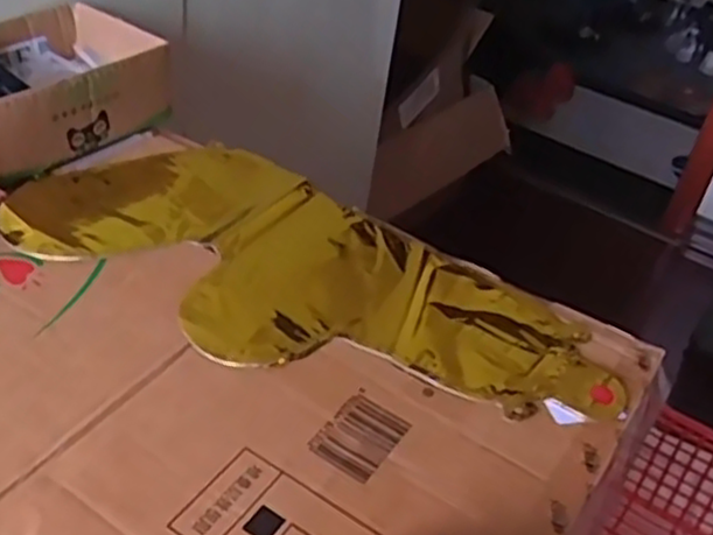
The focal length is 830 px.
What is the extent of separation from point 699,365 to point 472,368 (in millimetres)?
1609

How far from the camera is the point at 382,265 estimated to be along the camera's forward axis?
603 millimetres

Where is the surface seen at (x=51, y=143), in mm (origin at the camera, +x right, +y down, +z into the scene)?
(-244, -99, 658)

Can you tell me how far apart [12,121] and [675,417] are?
28.95 inches

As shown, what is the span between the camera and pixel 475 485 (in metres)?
0.469

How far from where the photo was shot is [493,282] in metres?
0.621

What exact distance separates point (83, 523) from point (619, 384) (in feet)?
1.113

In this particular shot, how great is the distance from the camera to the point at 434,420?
0.502 metres

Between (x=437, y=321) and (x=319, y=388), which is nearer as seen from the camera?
(x=319, y=388)

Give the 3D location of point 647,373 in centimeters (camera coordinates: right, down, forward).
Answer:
(19.4, 7.1, 56.4)

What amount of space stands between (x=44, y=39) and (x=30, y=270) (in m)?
0.284

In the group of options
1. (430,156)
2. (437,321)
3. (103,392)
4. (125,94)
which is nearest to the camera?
(103,392)

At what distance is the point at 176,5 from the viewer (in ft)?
3.031

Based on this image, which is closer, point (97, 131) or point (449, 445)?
point (449, 445)

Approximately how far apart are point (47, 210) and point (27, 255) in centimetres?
5.9

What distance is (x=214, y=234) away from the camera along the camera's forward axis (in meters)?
0.609

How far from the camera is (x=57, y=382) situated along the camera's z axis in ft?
1.572

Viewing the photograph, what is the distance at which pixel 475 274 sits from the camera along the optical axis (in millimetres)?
622

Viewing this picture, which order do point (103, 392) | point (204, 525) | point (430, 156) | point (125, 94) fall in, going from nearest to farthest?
1. point (204, 525)
2. point (103, 392)
3. point (125, 94)
4. point (430, 156)

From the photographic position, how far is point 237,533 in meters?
0.419

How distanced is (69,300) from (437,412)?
0.252 meters

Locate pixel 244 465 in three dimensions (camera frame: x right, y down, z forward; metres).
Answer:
(-0.061, 0.109, 0.452)

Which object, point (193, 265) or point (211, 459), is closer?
point (211, 459)
